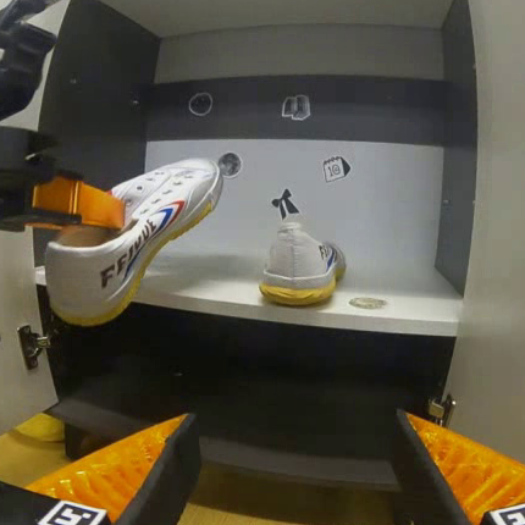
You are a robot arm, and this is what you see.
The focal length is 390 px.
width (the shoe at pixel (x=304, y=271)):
6.7 cm
